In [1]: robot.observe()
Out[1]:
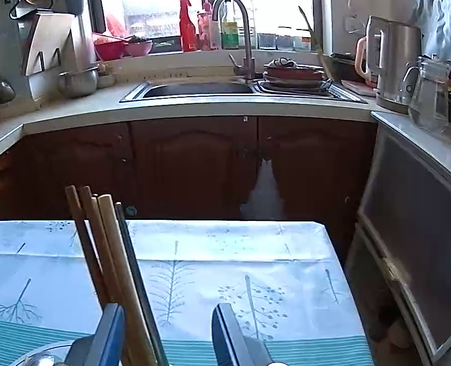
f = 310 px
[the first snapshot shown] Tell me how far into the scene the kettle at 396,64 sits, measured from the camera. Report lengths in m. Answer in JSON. {"result_m": 0.852}
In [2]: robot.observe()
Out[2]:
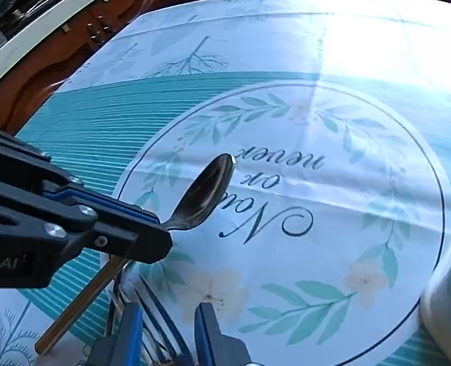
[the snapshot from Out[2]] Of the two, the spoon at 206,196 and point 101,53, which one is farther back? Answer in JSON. {"result": "point 101,53"}
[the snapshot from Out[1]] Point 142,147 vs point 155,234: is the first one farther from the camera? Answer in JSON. {"result": true}
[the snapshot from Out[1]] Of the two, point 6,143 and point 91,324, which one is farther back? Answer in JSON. {"result": "point 6,143"}
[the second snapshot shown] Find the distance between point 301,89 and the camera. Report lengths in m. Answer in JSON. {"result_m": 0.221}
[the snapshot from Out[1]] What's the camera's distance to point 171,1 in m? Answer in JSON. {"result_m": 1.317}
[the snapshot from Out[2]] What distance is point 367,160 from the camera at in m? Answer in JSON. {"result_m": 0.165}
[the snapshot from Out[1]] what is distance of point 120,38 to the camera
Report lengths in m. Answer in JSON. {"result_m": 1.279}
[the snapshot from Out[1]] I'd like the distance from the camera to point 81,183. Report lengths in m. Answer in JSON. {"result_m": 0.915}
